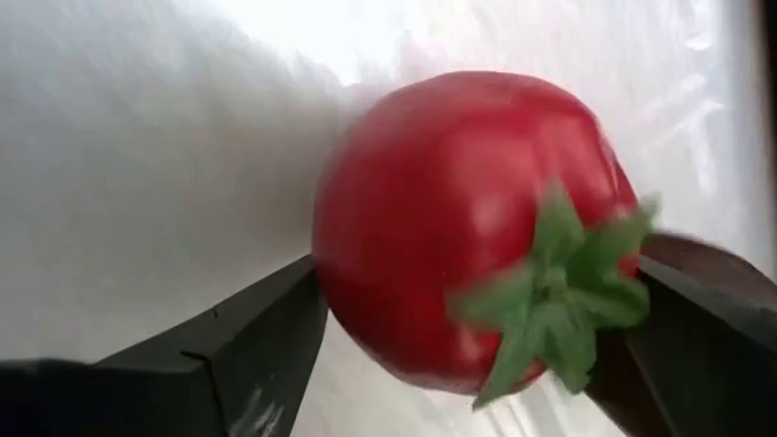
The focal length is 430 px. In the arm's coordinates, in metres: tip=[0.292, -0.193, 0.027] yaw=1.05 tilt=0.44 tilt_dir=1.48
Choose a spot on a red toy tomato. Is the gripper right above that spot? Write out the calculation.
Red toy tomato: at (452, 223)
Where the gripper would land: (467, 271)
Offset right in the image ≈ -0.020 m
Offset up in the image ≈ 0.021 m
Image right, in the arm's axes = (cos(yaw), sin(yaw)) = (cos(1.05), sin(1.05)) = (0.498, 0.867)
Image up, in the arm's axes = (-sin(yaw), cos(yaw)) = (-0.867, 0.498)
Move = offset right · image right + offset up · image up = -0.020 · (0.498, 0.867) + 0.021 · (-0.867, 0.498) = (-0.028, -0.007) m
Goal = tip + move = (0.292, -0.193) + (-0.028, -0.007) = (0.264, -0.200) m
Length of the move = √((-0.028)² + (-0.007)²) = 0.029 m
Lined up (within 0.02 m)? 0.029 ≥ 0.02, so no
